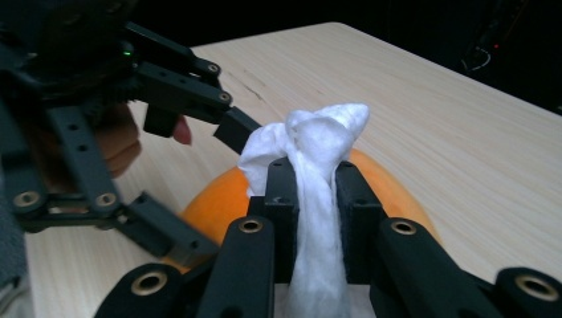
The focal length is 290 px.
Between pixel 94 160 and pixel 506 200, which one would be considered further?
pixel 506 200

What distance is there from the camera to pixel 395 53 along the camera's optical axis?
1.748ft

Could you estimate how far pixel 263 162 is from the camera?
0.358 feet

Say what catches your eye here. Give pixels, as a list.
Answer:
- orange plush toy (393, 194)
- bunched white wipe (312, 139)

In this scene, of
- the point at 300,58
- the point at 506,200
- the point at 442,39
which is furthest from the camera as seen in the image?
the point at 442,39

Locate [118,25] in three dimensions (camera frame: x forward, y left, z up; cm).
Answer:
(14.1, 8.0, 6.6)

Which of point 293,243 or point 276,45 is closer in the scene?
point 293,243

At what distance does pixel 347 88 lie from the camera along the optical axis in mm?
422

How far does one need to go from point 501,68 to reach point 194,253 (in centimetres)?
199.5

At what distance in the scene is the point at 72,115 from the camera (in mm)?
121

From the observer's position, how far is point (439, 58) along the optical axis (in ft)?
4.95

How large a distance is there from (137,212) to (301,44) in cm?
49.4

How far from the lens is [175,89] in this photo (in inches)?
6.15

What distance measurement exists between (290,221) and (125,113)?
0.15 metres

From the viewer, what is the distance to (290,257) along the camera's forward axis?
7.5 centimetres

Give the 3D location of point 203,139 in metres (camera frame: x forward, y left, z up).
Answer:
(0.313, 0.084, 0.021)

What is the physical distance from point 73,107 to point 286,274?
115 mm

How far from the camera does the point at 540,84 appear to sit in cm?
140.6
